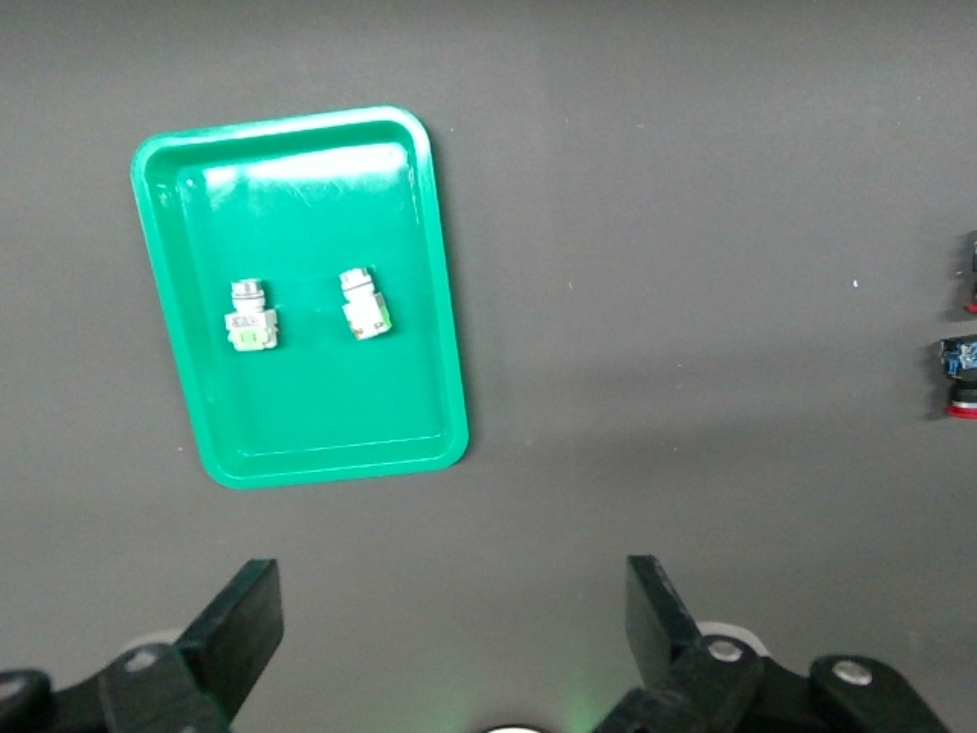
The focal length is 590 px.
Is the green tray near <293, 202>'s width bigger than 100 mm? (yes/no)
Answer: yes
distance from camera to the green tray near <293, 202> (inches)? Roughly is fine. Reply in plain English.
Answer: The green tray near <293, 202> sits 21 in from the camera.
